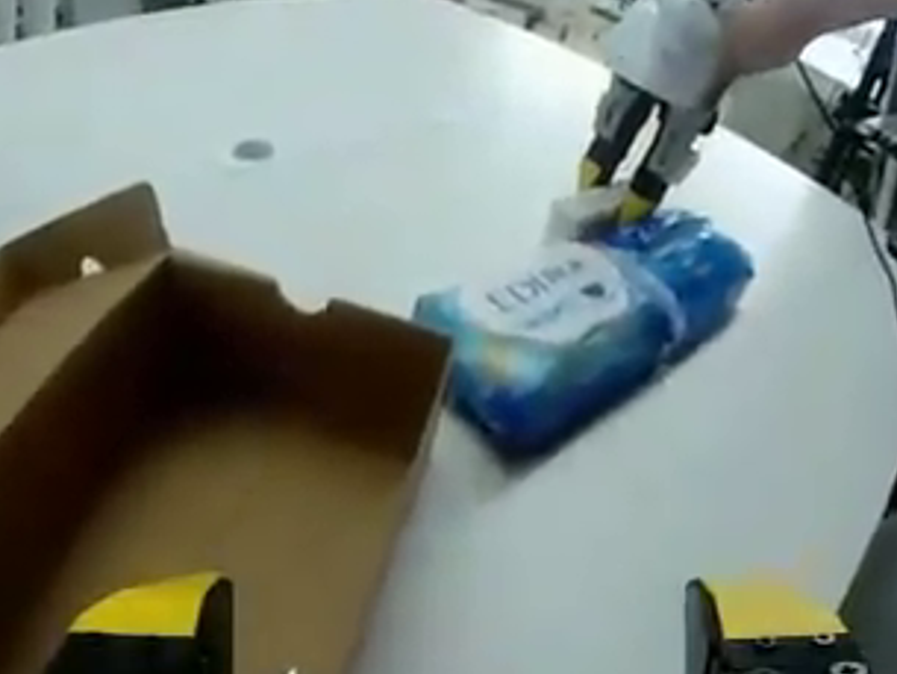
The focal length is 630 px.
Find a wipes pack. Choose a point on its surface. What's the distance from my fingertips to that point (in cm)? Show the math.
Where the fingertips would meet: pixel (432, 562), depth ≈ 12.4 cm
Wipes pack: pixel (572, 331), depth ≈ 33.1 cm
Ahead = object depth - fingertip depth = 33.1 - 12.4 = 20.7 cm
Right of the fingertips ≈ 7.1 cm
Down from the fingertips ≈ -4.6 cm
Total distance = √(ahead² + right² + down²) = √(20.7² + 7.1² + (-4.6)²) = 22.4 cm
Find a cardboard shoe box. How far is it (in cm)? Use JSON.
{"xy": [113, 416], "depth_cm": 27.1}
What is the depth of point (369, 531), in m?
0.289
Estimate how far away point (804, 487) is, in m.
0.357
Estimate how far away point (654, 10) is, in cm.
34.1
